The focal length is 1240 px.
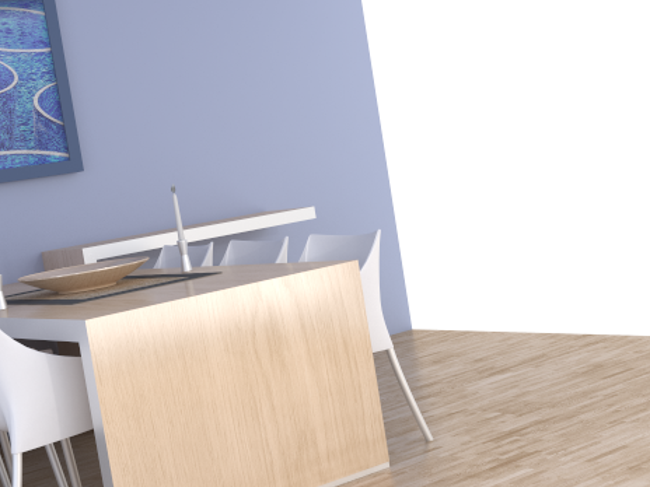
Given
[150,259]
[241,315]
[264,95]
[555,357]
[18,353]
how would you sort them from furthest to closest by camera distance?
[264,95]
[150,259]
[555,357]
[241,315]
[18,353]

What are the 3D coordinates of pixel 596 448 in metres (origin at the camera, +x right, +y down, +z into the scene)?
(0.89, 0.67, 4.04)

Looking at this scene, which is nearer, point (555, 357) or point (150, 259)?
point (555, 357)

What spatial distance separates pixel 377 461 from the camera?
4.21 m

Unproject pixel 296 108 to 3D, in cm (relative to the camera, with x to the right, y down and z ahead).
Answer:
(-16, -75, 691)

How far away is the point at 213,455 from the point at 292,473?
0.98 feet

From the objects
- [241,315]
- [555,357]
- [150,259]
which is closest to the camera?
[241,315]

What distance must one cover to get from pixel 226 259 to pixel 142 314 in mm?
1569

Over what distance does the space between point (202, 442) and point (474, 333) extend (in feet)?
10.5

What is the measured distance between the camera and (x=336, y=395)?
13.5 ft

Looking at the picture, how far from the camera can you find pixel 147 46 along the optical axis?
21.0 ft

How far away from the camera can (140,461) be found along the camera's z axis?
12.1 ft

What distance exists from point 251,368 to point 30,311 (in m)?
0.82

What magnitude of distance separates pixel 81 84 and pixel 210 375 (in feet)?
9.01

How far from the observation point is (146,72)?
6380 mm

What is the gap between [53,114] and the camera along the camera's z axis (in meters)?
6.01

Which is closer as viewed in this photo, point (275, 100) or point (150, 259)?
point (150, 259)

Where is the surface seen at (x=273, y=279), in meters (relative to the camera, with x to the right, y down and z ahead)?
(-0.16, 0.11, 3.99)

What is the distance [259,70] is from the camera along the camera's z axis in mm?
6778

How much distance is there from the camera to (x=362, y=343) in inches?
165

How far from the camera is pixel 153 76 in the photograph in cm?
640

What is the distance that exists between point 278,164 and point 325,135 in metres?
0.37

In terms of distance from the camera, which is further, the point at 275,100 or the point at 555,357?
the point at 275,100
